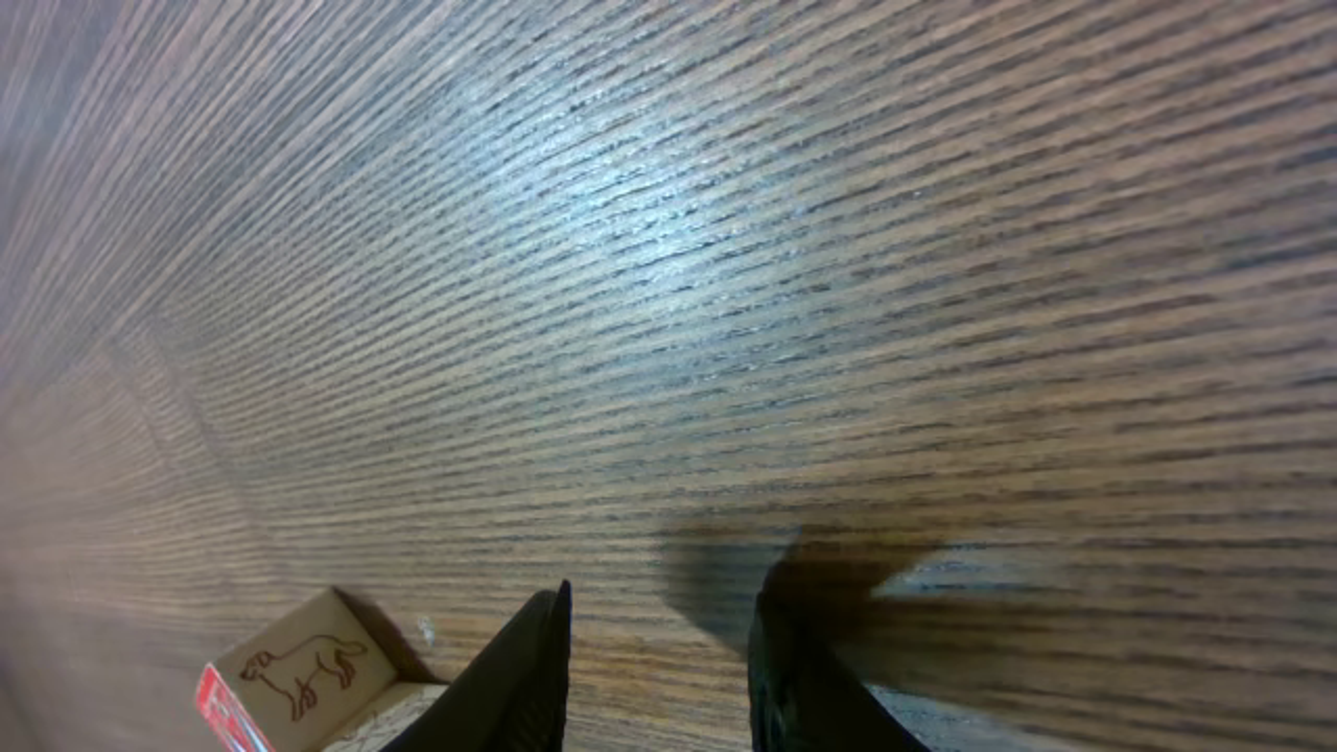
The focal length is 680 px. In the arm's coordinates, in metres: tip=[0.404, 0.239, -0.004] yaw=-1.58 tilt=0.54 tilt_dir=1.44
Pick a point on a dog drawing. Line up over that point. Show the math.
Dog drawing: pixel (289, 669)
Where the gripper would land: (690, 588)
Offset right in the image ~ -0.092 m
Offset up in the image ~ -0.049 m
Image right, in the arm's axes = (cos(yaw), sin(yaw)) = (cos(-1.58), sin(-1.58)) = (-0.009, -1.000)
Image up, in the arm's axes = (-sin(yaw), cos(yaw)) = (1.000, -0.009)
Move = offset right * image right + offset up * image up = -0.092 * (-0.009, -1.000) + (-0.049) * (1.000, -0.009) = (-0.048, 0.092) m
Goal = tip + move = (0.404, 0.239) + (-0.048, 0.092) = (0.356, 0.331) m
Distance to move = sqrt((-0.048)**2 + 0.092**2) = 0.104 m
Lined up before moving (within 0.02 m)? 0.104 >= 0.02, so no
